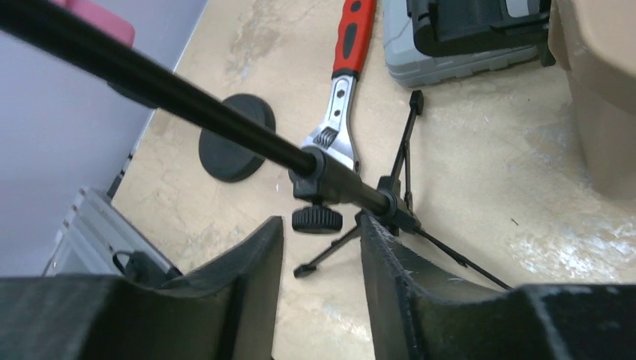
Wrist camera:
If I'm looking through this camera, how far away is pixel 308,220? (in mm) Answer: 138 millimetres
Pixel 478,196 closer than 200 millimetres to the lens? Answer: No
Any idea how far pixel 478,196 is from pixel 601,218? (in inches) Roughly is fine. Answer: 3 inches
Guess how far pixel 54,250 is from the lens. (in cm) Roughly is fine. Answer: 53 centimetres
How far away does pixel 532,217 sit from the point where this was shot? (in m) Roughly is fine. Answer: 0.23 metres
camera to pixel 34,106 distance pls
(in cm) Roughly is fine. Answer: 45 centimetres
